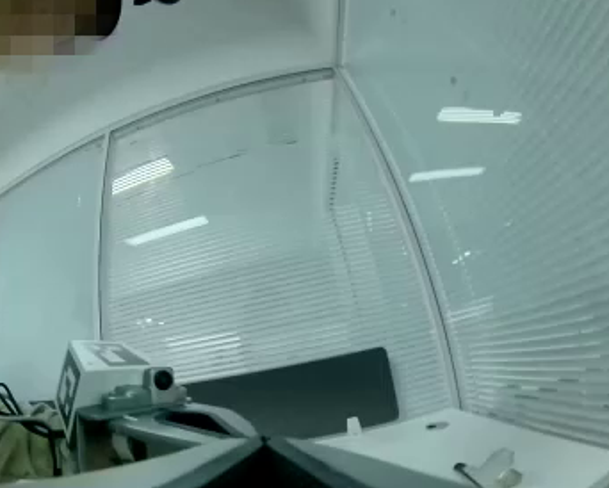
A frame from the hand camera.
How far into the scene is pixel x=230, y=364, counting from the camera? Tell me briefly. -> Depth: 32.0 inches.
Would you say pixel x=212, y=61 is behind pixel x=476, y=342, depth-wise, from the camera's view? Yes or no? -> Yes
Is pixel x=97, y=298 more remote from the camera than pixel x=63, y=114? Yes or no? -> No
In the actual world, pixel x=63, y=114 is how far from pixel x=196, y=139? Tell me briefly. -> About 48.0 inches, straight-line.
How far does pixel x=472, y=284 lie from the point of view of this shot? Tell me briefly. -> Pixel x=472, y=284 sits about 28.5 inches away.
